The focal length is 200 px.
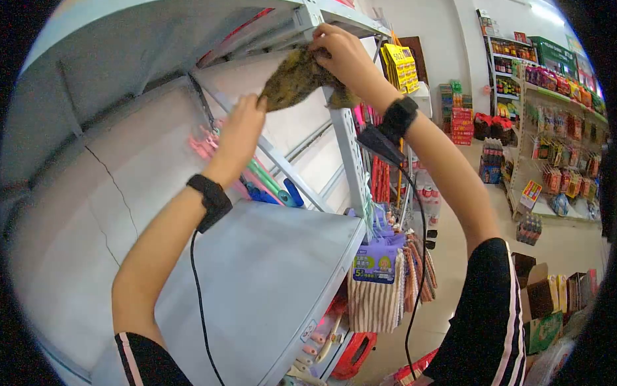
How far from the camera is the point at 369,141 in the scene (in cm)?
25.2

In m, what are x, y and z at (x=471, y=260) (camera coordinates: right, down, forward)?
(0.203, 0.084, 0.181)

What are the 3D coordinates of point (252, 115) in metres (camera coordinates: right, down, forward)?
(-0.083, -0.114, 0.278)

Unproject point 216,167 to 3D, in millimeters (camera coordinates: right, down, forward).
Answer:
(-121, -33, 246)

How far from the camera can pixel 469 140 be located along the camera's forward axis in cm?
277.2

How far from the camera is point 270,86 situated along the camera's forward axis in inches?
12.81

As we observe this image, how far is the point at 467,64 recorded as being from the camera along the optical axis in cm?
229.3

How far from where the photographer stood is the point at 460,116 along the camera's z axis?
8.889 ft

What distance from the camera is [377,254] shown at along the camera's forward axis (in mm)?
489

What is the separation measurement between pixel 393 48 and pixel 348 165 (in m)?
1.045

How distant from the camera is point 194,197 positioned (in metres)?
0.224

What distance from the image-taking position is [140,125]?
49.9 cm

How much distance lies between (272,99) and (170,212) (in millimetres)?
256

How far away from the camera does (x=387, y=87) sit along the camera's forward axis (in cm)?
22.5
